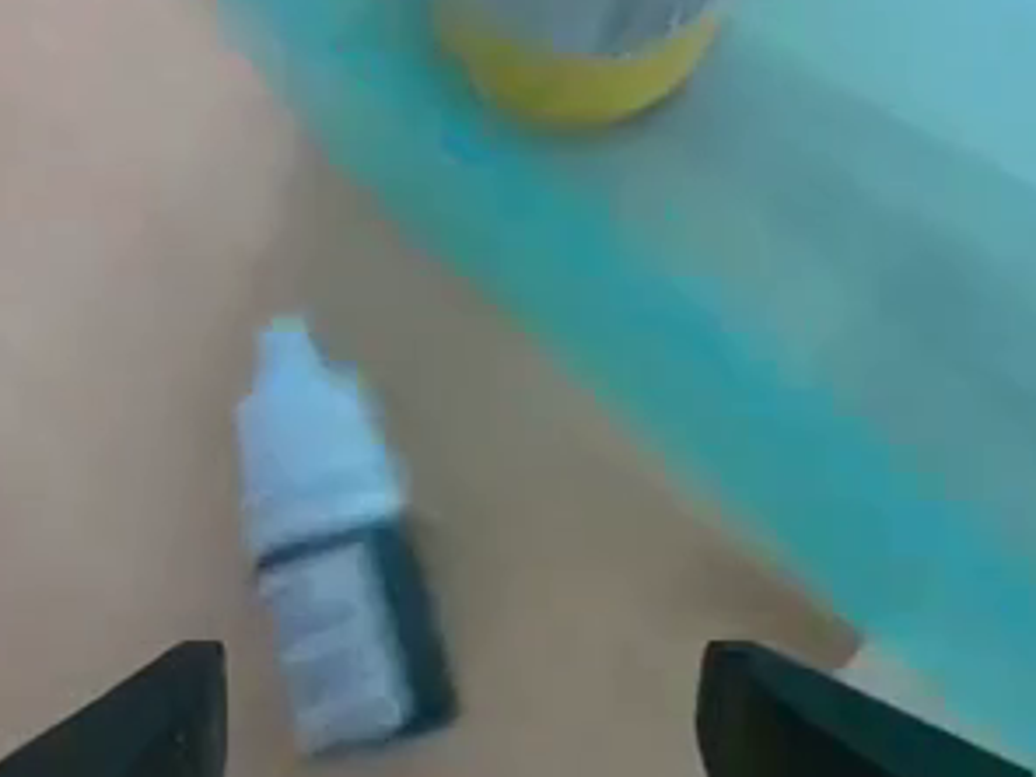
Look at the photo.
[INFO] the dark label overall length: 0.8in
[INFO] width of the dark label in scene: 0.5in
